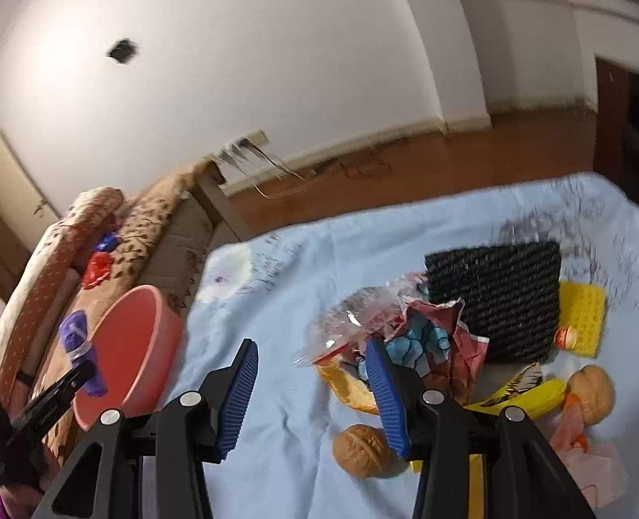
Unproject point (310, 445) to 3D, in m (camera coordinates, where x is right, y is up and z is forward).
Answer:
(-0.006, -0.131, 0.170)

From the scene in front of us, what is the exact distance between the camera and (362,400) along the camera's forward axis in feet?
0.565

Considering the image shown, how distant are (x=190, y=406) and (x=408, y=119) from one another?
166.8 cm

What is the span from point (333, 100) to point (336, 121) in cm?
13.1

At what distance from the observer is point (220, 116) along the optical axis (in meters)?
1.428

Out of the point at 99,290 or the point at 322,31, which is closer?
the point at 99,290

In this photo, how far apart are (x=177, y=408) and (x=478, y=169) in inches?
51.84

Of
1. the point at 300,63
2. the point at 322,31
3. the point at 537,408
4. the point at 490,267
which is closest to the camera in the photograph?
the point at 537,408

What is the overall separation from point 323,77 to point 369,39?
32.9 cm

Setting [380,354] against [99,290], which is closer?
[380,354]

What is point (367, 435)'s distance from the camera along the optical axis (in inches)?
5.62

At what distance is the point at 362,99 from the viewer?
135.0cm

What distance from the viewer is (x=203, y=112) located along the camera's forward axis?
1398mm

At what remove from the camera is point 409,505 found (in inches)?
4.61

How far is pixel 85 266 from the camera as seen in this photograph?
604mm

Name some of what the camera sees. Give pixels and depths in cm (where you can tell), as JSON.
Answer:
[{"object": "mask", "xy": [78, 353], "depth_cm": 20.3}, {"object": "pink tissue", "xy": [592, 468]}, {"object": "yellow sponge", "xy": [582, 325]}, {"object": "black mat", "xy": [495, 297], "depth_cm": 15.5}, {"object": "blue tablecloth", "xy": [269, 490], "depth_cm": 15.2}]

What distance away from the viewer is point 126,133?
143.3cm

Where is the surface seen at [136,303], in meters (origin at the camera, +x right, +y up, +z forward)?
(-0.275, -0.063, 0.360)
